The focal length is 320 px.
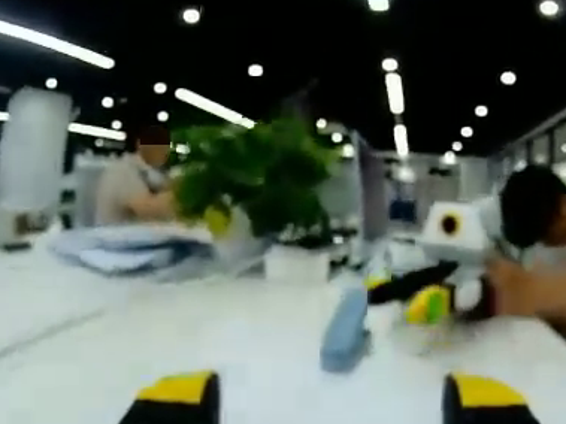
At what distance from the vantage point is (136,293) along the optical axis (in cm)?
37.6

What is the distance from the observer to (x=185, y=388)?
0.092 m

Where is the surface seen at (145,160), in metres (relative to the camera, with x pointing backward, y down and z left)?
(-1.370, -0.238, 0.641)

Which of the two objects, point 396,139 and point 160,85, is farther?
point 396,139

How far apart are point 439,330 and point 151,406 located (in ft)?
0.996

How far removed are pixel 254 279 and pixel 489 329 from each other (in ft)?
1.133

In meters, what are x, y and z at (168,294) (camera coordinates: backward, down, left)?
(-0.387, 0.103, 0.152)

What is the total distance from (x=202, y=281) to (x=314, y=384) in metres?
0.303

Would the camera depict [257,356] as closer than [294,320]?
Yes

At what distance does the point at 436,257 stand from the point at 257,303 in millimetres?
220

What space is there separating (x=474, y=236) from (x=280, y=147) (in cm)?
34.4

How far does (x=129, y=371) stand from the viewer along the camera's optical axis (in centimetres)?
19.5

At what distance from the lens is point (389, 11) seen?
258.2 cm

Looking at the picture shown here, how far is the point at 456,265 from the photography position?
1.022 feet

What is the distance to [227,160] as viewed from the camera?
0.469m

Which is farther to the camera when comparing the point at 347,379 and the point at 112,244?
the point at 112,244

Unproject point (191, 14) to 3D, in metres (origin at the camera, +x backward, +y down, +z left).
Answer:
(-2.749, -2.014, 1.031)

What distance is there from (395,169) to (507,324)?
6.206m

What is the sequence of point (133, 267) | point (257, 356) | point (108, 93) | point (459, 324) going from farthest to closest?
point (108, 93)
point (133, 267)
point (459, 324)
point (257, 356)

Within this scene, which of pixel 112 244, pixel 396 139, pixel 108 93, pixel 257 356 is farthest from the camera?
pixel 396 139

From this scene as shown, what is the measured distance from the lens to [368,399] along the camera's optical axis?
0.178 meters

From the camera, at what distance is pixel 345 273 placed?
0.558m

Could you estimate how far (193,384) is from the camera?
9.4 cm
